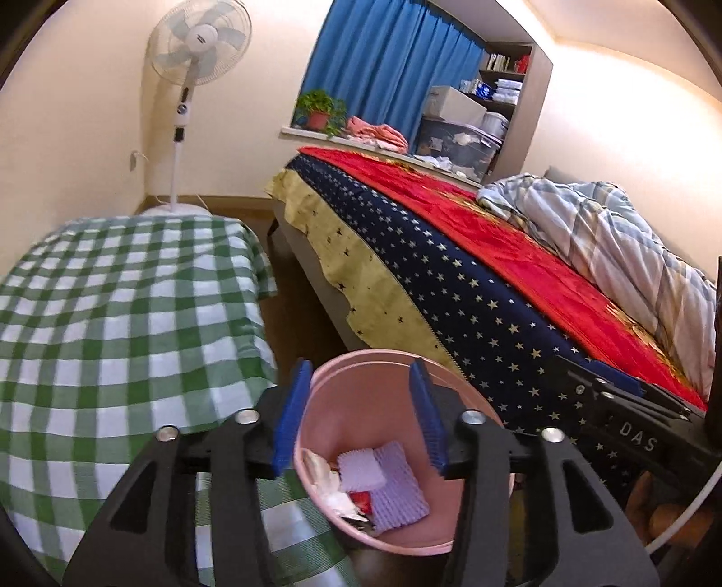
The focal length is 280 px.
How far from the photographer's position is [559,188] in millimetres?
660

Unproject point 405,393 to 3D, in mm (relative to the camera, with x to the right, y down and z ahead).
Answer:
(61, 135, 362)

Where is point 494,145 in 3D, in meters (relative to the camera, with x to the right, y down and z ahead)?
(1.178, -1.326, 2.002)

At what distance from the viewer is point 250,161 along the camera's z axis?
131.4 centimetres

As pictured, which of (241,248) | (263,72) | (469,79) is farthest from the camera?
(469,79)

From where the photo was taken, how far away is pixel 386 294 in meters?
0.47

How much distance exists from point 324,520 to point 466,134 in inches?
94.90

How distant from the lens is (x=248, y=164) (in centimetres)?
131.7

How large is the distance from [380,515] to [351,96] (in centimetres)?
246.8

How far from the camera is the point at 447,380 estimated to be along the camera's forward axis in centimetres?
34.5

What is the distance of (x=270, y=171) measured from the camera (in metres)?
1.41

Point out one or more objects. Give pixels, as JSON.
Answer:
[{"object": "green-checked tablecloth", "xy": [113, 316]}]

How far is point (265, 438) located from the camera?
0.07 m

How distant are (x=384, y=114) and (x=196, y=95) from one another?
1594 millimetres

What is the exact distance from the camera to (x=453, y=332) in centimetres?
35.9

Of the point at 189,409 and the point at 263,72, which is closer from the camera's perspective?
the point at 189,409

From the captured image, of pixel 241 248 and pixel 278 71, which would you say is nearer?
pixel 241 248

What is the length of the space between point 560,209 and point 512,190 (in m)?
0.29
